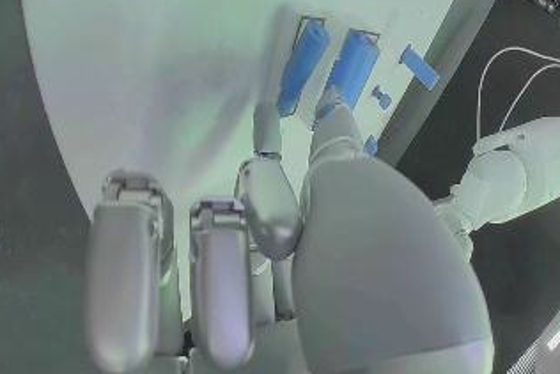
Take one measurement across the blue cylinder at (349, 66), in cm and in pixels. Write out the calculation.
Physical span ≈ 2.1 cm
Edges: (337, 61), (367, 75)
Span in pixels = √((367 - 337)² + (75 - 61)²) = 33 px
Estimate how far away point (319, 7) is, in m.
0.127
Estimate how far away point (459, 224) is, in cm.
32.1
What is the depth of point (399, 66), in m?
0.258
